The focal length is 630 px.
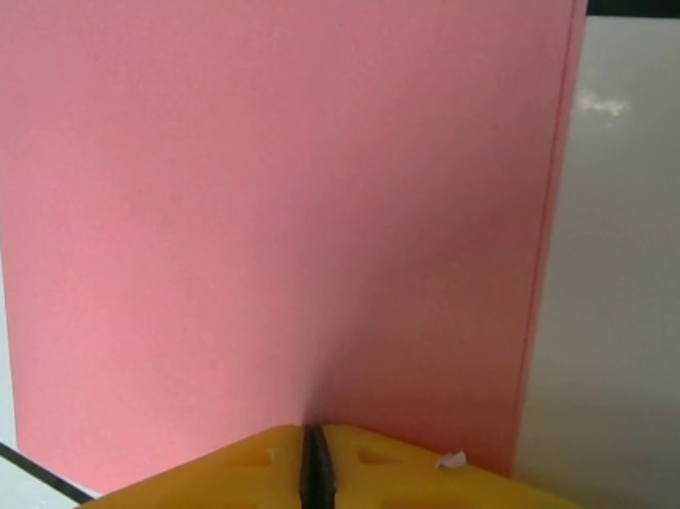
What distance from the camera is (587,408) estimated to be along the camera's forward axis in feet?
0.241

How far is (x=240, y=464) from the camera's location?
0.077 meters

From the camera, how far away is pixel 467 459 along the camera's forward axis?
0.271ft

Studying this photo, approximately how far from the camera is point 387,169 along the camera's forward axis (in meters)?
0.077

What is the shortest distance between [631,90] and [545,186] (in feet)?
0.042

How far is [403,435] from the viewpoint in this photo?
8.6 cm

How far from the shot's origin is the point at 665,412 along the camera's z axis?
6.9cm

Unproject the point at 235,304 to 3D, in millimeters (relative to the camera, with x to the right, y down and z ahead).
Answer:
(-16, 8, 95)

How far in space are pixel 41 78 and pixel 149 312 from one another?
0.044m

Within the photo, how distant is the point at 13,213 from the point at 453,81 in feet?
0.292

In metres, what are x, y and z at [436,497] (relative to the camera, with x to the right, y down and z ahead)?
(0.011, 0.027, 0.071)

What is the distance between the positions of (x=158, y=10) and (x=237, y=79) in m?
0.017

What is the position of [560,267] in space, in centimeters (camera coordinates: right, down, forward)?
(2.4, 0.1, 7.0)

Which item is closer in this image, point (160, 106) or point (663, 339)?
point (663, 339)

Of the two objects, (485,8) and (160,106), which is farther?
(160,106)

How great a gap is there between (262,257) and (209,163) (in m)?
0.016

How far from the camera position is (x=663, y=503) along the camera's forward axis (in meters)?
0.072

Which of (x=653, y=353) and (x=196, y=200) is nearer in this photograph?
(x=653, y=353)

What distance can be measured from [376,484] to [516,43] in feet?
0.167

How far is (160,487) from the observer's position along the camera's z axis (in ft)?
0.231

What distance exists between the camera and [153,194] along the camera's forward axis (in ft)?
0.319
